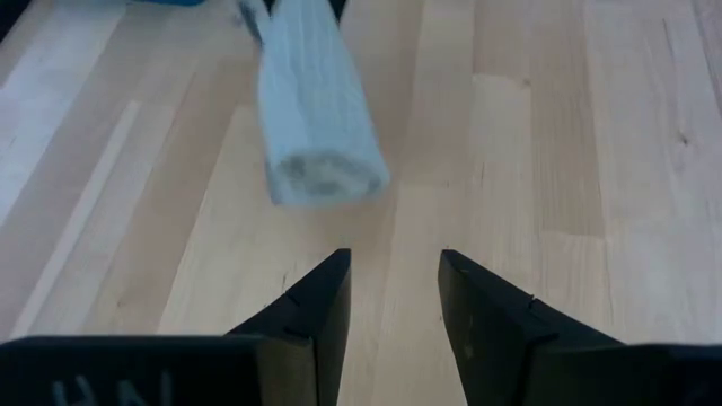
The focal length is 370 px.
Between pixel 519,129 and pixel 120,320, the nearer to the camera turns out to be pixel 120,320.
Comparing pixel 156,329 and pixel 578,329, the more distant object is pixel 156,329.
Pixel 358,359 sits 0.219 m from the camera.
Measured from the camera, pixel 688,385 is 0.036 m away.
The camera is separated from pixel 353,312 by 0.230 m.
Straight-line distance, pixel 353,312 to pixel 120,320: 0.151 m.
